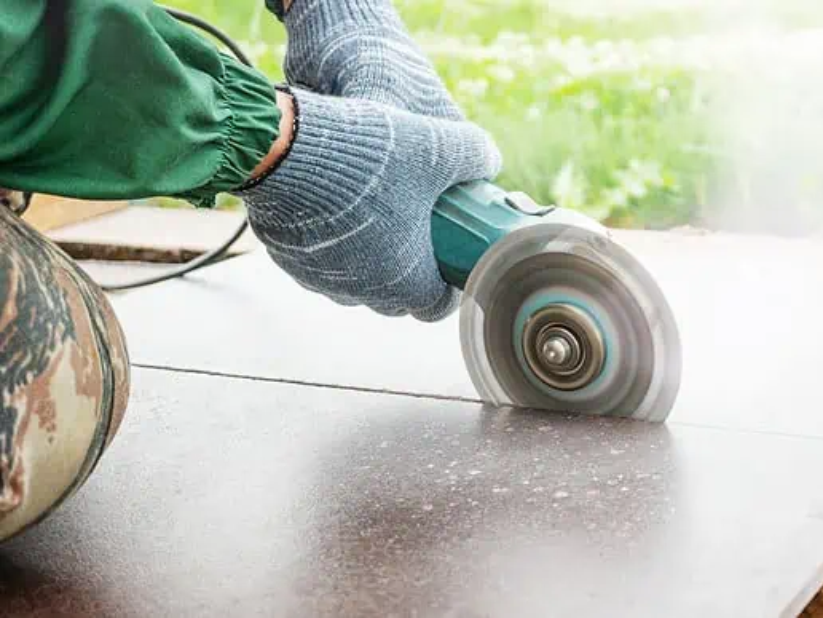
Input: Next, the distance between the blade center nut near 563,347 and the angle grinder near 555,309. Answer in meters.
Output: 0.02
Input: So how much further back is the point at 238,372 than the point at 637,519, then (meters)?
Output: 0.27
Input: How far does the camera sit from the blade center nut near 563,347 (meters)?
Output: 1.23
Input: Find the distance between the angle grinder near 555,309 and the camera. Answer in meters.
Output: 1.23
